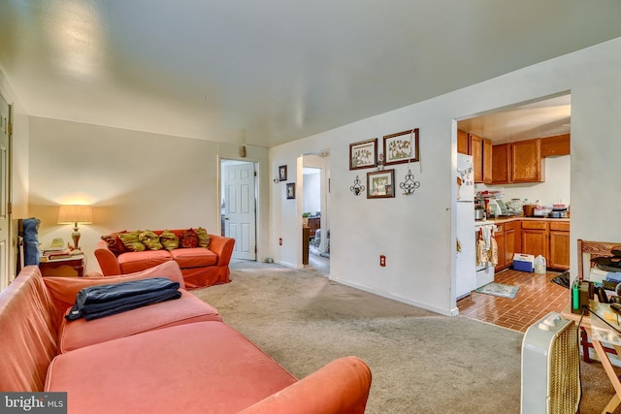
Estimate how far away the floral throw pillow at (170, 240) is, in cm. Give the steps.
Endpoints: (168, 230), (168, 250)
Real size ≈ 29.9 cm
Size in the image = 250 − 230 = 20 px
Focal length ≈ 280 px
Distance = focal length × real size ÷ size in the image = 280 × 29.9 ÷ 20 = 418.6 cm
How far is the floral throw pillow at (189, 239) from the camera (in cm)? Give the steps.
Endpoints: (190, 228), (190, 248)
Real size ≈ 30.3 cm
Size in the image = 248 − 228 = 20 px
Distance = focal length × real size ÷ size in the image = 280 × 30.3 ÷ 20 = 424.2 cm
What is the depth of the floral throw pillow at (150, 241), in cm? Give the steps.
Endpoints: (141, 231), (160, 249)
Real size ≈ 37.9 cm
Size in the image = √((160 − 141)² + (249 − 231)²) = 26 px
Distance = focal length × real size ÷ size in the image = 280 × 37.9 ÷ 26 = 408.2 cm
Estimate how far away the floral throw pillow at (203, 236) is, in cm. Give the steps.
Endpoints: (201, 227), (205, 248)
Real size ≈ 33.7 cm
Size in the image = √((205 − 201)² + (248 − 227)²) = 21 px
Distance = focal length × real size ÷ size in the image = 280 × 33.7 ÷ 21 = 449.3 cm
